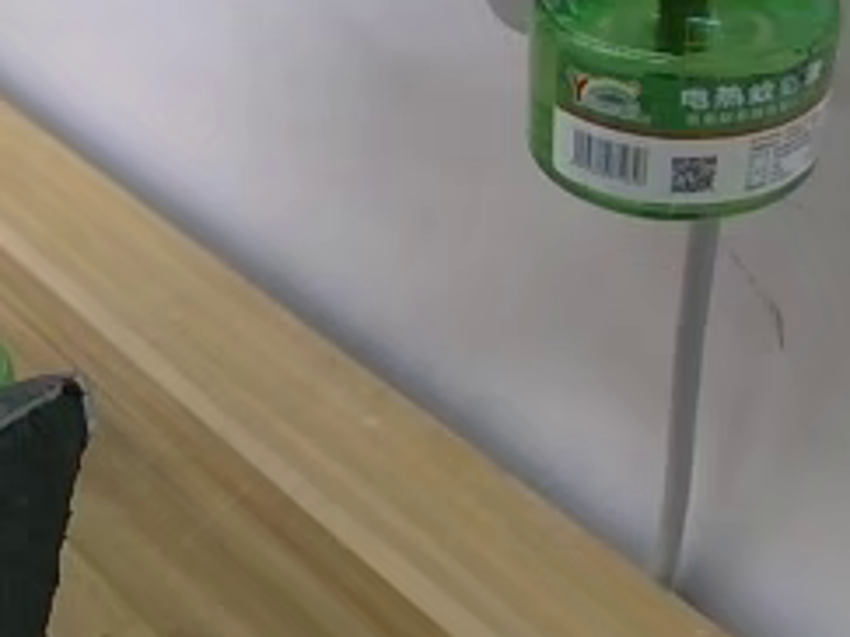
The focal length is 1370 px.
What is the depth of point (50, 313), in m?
0.481
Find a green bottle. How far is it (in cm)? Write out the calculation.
Location: (676, 78)
Edges: (533, 83), (822, 101)
Span in the image = sqrt((822 - 533)^2 + (101 - 83)^2) = 290 px
Real span: about 4.3 cm
Depth = focal length * real span / span in the image = 1370 * 4.3 / 290 = 20.3 cm
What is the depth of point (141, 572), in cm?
37.9
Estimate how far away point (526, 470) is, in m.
0.457
